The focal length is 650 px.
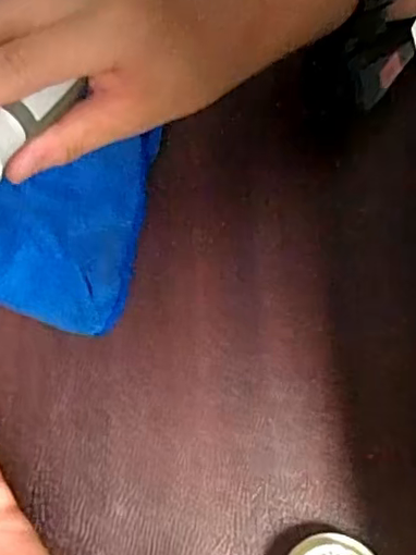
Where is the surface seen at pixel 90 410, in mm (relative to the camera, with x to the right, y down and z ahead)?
(-61, 68, 336)

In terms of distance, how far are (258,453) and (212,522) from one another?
39mm

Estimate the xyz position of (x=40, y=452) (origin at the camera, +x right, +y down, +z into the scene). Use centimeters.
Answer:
(-8.5, 8.8, 33.0)

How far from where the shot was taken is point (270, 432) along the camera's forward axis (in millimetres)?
333

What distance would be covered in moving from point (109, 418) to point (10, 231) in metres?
0.111

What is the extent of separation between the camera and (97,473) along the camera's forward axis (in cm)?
32.9

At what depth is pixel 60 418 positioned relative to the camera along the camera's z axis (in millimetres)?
335

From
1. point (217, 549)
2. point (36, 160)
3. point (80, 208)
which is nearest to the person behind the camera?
point (36, 160)

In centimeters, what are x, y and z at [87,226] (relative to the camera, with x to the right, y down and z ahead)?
(-6.6, -2.8, 35.2)

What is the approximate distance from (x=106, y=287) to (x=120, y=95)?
130mm

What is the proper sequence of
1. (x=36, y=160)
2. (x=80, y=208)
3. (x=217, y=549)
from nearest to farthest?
(x=36, y=160), (x=217, y=549), (x=80, y=208)

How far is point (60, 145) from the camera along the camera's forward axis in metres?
0.241

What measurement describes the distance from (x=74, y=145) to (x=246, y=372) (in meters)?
0.159

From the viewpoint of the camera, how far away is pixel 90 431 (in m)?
0.334

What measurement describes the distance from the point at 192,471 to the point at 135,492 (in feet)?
0.097

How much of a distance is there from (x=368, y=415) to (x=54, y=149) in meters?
0.219

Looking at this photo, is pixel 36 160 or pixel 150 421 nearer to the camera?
pixel 36 160

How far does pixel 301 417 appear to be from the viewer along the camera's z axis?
33.7 cm

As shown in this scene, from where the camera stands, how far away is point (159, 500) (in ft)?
1.067

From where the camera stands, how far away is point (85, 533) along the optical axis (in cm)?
32.1

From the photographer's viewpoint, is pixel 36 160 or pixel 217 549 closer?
pixel 36 160

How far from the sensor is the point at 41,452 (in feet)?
1.084
